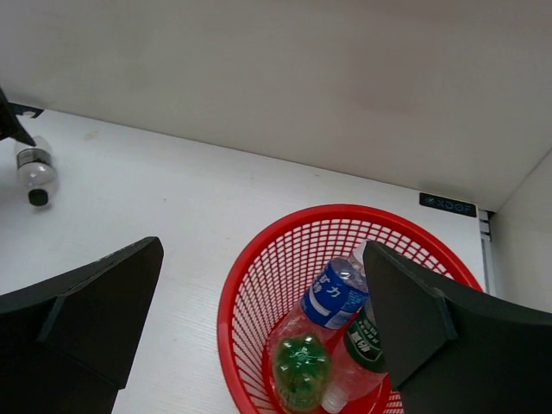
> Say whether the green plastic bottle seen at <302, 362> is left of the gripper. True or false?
false
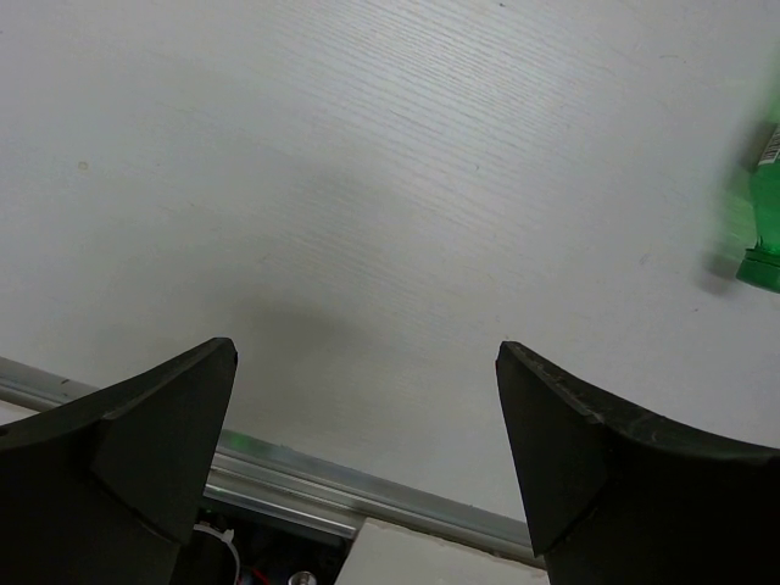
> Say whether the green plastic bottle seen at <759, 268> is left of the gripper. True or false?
false
